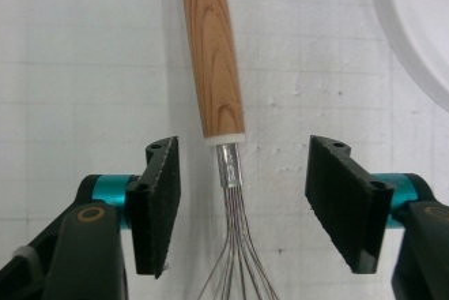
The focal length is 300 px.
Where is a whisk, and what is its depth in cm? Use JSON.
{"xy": [238, 284], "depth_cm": 15.4}
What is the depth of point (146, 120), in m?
0.151
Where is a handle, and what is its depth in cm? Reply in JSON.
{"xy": [212, 49], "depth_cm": 13.6}
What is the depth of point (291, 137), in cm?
15.9
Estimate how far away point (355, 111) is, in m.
0.163
